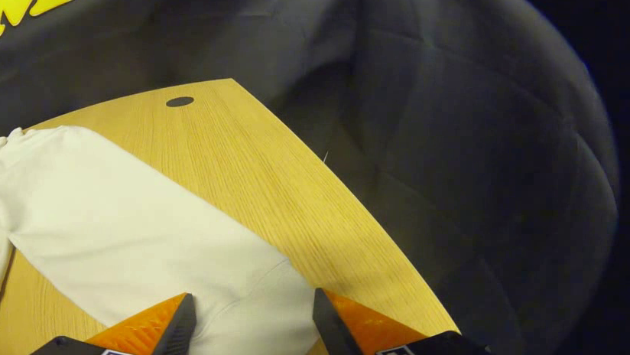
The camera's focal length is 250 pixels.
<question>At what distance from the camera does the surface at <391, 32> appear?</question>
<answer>Depth: 18.3 in.</answer>
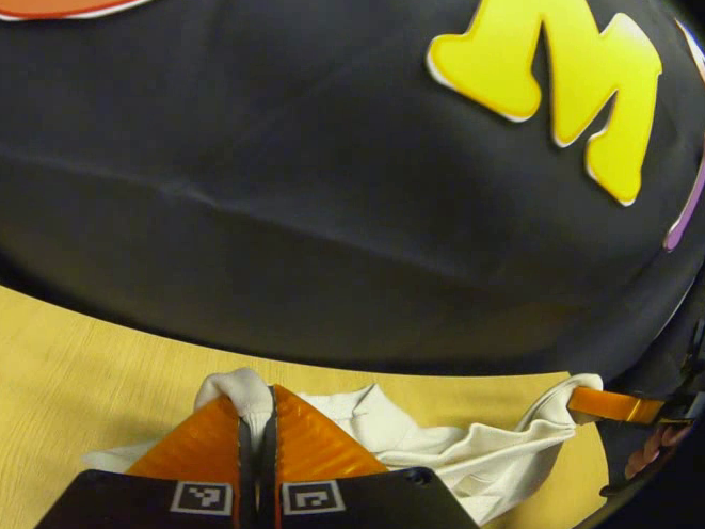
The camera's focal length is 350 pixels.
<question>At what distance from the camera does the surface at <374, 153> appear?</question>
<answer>Depth: 9.2 in.</answer>
